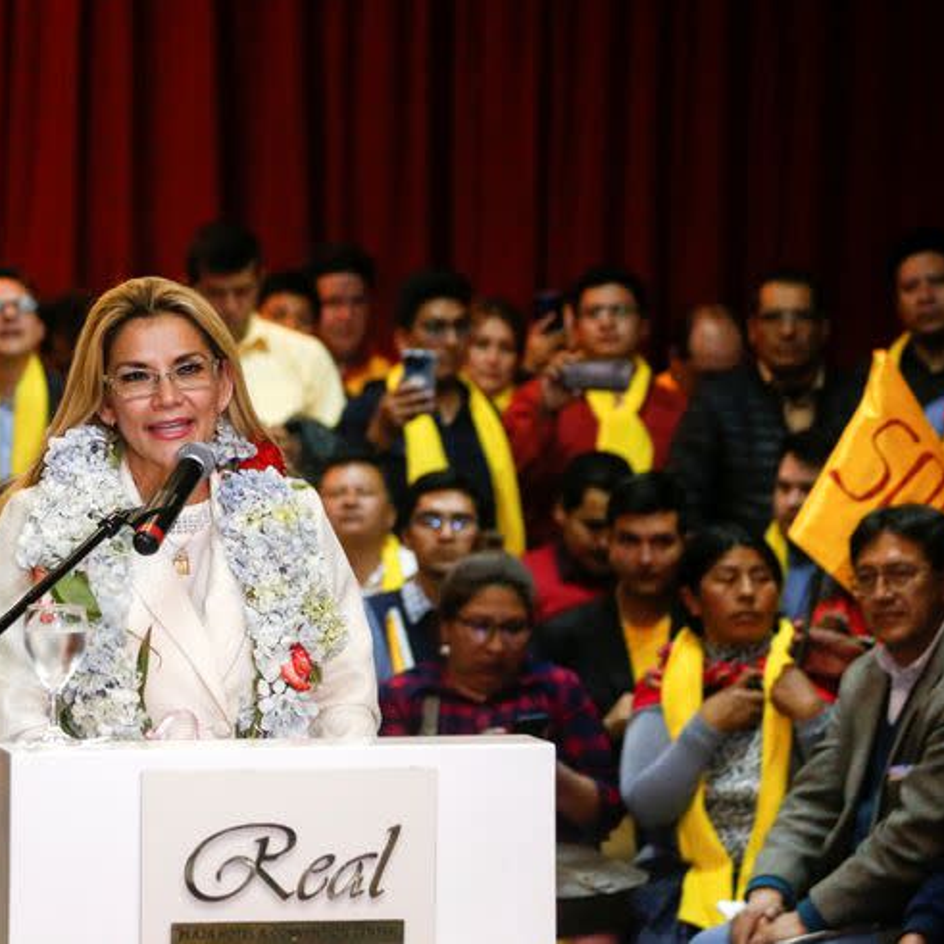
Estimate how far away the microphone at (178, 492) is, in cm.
661.3
